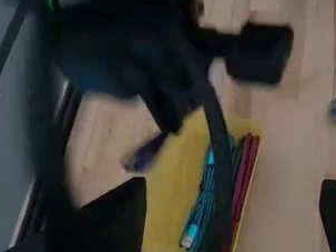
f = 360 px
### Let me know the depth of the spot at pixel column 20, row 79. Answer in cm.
approx. 182.7 cm

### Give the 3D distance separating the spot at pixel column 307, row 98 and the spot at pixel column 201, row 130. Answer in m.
approx. 0.163 m

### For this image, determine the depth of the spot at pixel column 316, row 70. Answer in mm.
approx. 520 mm

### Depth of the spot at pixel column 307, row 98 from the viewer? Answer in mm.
approx. 507 mm

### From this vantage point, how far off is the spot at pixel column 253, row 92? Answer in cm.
approx. 53.1 cm

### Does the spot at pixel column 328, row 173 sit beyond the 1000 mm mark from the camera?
no

